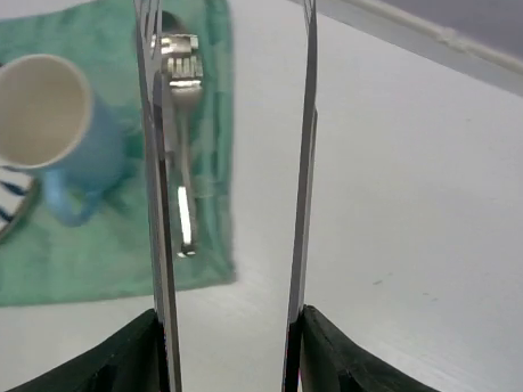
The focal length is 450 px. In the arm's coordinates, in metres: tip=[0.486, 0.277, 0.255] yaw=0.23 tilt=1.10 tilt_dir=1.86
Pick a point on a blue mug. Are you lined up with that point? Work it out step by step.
Blue mug: pixel (46, 122)
Where the gripper would land if it went straight down: (275, 341)
Offset right in the image ≈ -0.158 m
Offset up in the image ≈ 0.156 m
Image right, in the arm's axes = (cos(yaw), sin(yaw)) = (cos(0.23), sin(0.23)) = (0.974, 0.228)
Image up, in the arm's axes = (-sin(yaw), cos(yaw)) = (-0.228, 0.974)
Move = offset right × image right + offset up × image up = -0.158 × (0.974, 0.228) + 0.156 × (-0.228, 0.974) = (-0.189, 0.116) m
Goal = tip + move = (0.486, 0.277) + (-0.189, 0.116) = (0.297, 0.393) m
Length of the move = √((-0.189)² + 0.116²) = 0.222 m
Lined up (within 0.02 m)? 0.222 ≥ 0.02, so no
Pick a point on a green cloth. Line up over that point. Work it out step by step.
Green cloth: pixel (46, 262)
Where the gripper would land if it went straight down: (275, 341)
Offset right in the image ≈ -0.197 m
Offset up in the image ≈ 0.070 m
Image right, in the arm's axes = (cos(yaw), sin(yaw)) = (cos(0.23), sin(0.23)) = (0.974, 0.228)
Image up, in the arm's axes = (-sin(yaw), cos(yaw)) = (-0.228, 0.974)
Move = offset right × image right + offset up × image up = -0.197 × (0.974, 0.228) + 0.070 × (-0.228, 0.974) = (-0.208, 0.023) m
Goal = tip + move = (0.486, 0.277) + (-0.208, 0.023) = (0.278, 0.300) m
Length of the move = √((-0.208)² + 0.023²) = 0.209 m
Lined up before the move (within 0.02 m)? 0.209 ≥ 0.02, so no
